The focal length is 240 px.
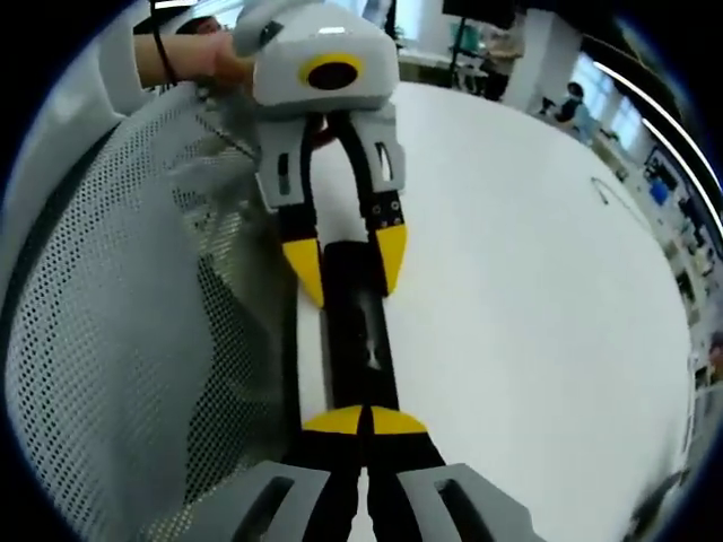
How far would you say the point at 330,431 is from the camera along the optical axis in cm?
7.9

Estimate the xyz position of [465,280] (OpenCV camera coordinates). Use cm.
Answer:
(8.4, -0.8, 18.3)

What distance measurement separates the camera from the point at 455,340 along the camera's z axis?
16.0cm

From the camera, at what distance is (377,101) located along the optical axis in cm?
10.1

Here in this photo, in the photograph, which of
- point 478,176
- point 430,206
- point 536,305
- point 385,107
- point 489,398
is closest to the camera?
point 385,107

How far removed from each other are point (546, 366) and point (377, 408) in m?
0.154

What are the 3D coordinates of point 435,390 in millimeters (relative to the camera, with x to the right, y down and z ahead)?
(48, 66, 143)

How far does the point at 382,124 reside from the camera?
0.121 m

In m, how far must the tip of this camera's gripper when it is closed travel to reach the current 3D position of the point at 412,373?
0.030

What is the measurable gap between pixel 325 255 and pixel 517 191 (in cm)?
27.1

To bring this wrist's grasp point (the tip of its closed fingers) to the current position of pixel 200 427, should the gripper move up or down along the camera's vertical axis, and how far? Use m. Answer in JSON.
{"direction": "down", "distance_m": 0.028}

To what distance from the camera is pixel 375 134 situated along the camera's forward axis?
0.123 meters

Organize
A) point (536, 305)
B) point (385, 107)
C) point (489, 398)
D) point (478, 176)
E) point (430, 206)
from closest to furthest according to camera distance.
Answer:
point (385, 107)
point (489, 398)
point (536, 305)
point (430, 206)
point (478, 176)

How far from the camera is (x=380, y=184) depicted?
0.134 m

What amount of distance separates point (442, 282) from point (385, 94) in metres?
0.140

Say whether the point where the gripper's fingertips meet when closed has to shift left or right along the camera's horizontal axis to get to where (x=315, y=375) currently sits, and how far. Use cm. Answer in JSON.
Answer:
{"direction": "left", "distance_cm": 4.2}

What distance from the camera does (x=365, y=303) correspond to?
0.151 m

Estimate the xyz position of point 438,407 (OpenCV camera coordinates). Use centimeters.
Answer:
(5.0, 7.6, 13.8)

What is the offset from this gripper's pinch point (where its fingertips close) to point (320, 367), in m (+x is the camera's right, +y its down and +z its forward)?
(-0.039, -0.006, 0.020)

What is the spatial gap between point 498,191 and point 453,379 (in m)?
0.237

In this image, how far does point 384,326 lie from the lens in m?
0.150

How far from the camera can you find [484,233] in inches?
8.21

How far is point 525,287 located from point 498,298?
3.8 cm

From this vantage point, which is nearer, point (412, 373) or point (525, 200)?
point (412, 373)

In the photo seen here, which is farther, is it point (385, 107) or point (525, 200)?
point (525, 200)

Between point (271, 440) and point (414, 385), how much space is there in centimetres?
10.6
